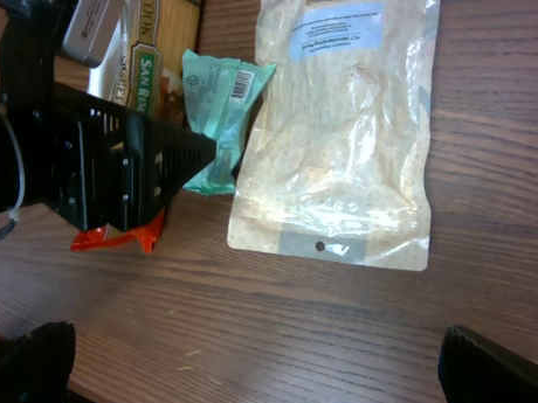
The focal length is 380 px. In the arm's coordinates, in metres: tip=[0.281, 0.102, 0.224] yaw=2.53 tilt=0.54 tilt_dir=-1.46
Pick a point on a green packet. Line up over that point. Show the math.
Green packet: pixel (225, 81)
Going straight down, the gripper lands at: (357, 244)
Offset right in the picture ~ -0.111 m
Offset up in the picture ~ 0.137 m
Picture right, in the arm's axes = (cos(yaw), sin(yaw)) = (cos(2.53), sin(2.53)) = (-0.819, 0.574)
Picture up, in the arm's axes = (-sin(yaw), cos(yaw)) = (-0.574, -0.819)
Move = offset right * picture right + offset up * picture up = -0.111 * (-0.819, 0.574) + 0.137 * (-0.574, -0.819) = (0.012, -0.176) m
New position = tip + move = (0.281, 0.102) + (0.012, -0.176) = (0.293, -0.074) m
Length of the move = sqrt(0.012**2 + (-0.176)**2) = 0.176 m
Lined up before moving (within 0.02 m)? 0.176 >= 0.02, so no
